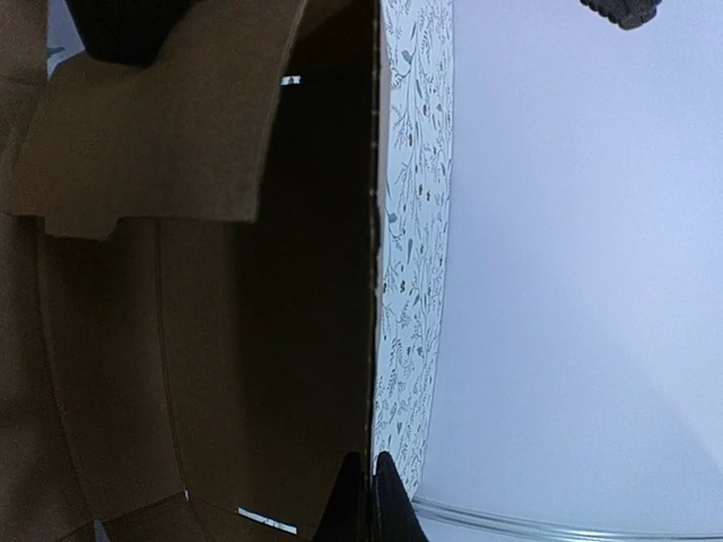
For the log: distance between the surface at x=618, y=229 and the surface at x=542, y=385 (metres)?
That's roughly 0.304 metres.

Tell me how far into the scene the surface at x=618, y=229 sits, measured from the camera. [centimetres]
53.8 centimetres, roughly.

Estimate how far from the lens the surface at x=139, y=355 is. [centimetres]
Roughly 15.6 centimetres from the viewpoint.

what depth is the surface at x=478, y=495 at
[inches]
Around 27.7 inches.

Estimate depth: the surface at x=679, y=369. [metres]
The surface at x=679, y=369 sits about 0.510 metres away.

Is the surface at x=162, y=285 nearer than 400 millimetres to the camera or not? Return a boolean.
True

